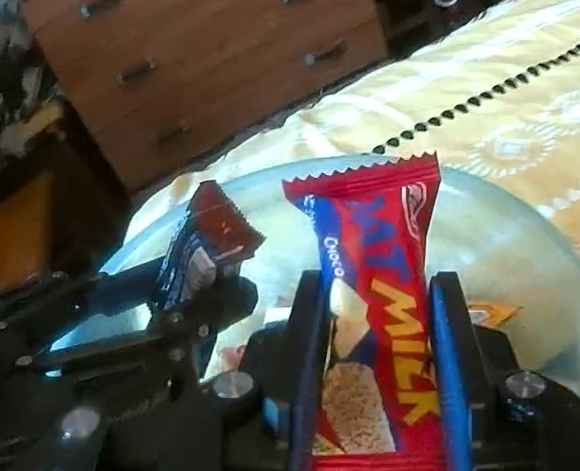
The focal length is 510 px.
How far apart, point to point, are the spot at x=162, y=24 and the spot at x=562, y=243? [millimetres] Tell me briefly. 1010 millimeters or so.
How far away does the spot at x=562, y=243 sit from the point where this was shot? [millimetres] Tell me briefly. Estimated at 268 millimeters.
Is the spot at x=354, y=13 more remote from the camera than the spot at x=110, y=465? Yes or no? yes
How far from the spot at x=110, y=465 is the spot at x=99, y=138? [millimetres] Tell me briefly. 1178 millimeters or so.
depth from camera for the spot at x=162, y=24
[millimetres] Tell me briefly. Roughly 1036 millimeters from the viewpoint.
